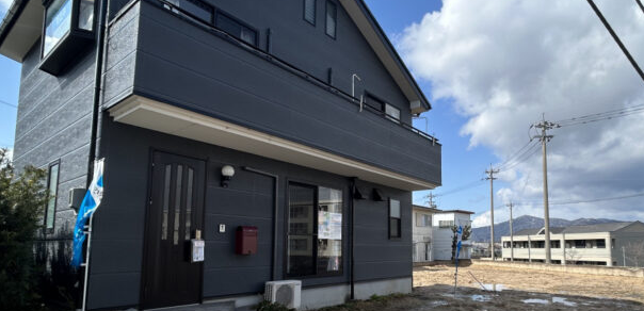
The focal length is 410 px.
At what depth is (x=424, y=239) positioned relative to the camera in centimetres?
3663

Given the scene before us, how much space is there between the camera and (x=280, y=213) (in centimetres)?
822

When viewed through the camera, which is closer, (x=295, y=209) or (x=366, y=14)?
(x=295, y=209)

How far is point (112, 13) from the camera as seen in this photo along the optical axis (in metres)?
6.52

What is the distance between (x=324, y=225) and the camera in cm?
924

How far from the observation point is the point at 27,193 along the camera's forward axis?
5.87 m

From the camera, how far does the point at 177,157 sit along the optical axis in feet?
22.0

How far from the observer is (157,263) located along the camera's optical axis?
621 cm

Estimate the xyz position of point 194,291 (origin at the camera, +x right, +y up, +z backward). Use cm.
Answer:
(-195, -212, -661)

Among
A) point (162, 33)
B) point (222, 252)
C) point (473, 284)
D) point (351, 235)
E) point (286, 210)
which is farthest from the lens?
point (473, 284)

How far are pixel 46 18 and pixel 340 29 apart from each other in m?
6.17

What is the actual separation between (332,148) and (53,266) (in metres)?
4.83

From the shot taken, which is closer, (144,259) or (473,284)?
(144,259)

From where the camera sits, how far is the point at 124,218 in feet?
19.4

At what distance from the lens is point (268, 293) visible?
24.5 feet

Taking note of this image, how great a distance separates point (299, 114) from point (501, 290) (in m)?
10.9

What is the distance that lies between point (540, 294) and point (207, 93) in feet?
40.9

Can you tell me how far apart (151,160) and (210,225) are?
1393 mm

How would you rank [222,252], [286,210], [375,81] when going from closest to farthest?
[222,252] → [286,210] → [375,81]

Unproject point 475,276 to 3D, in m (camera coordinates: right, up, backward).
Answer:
(7.90, -6.25, -20.34)

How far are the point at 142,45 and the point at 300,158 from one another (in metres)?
3.48

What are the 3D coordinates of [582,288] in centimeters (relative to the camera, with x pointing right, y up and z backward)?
(1071, -545, -1568)

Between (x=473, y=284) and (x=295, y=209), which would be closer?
(x=295, y=209)
